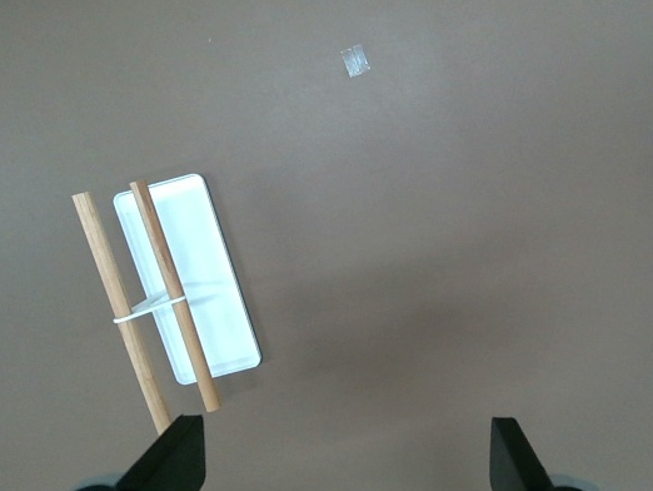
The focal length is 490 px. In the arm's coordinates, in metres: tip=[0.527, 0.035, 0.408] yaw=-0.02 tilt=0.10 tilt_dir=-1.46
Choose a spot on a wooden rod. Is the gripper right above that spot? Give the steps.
Wooden rod: pixel (85, 208)
Going straight down, the gripper lands at: (367, 229)
Offset right in the picture ≈ -0.250 m
Offset up in the picture ≈ 0.045 m
Picture right, in the arm's axes = (cos(yaw), sin(yaw)) = (cos(-0.02), sin(-0.02)) = (1.000, -0.020)
Picture up, in the arm's axes = (-sin(yaw), cos(yaw)) = (0.020, 1.000)
Move = offset right · picture right + offset up · picture up = -0.250 · (1.000, -0.020) + 0.045 · (0.020, 1.000) = (-0.249, 0.050) m
New position = tip + move = (0.527, 0.035) + (-0.249, 0.050) = (0.278, 0.085) m
Distance to move = √((-0.249)² + 0.050²) = 0.254 m
Lined up (within 0.02 m)? 0.254 ≥ 0.02, so no
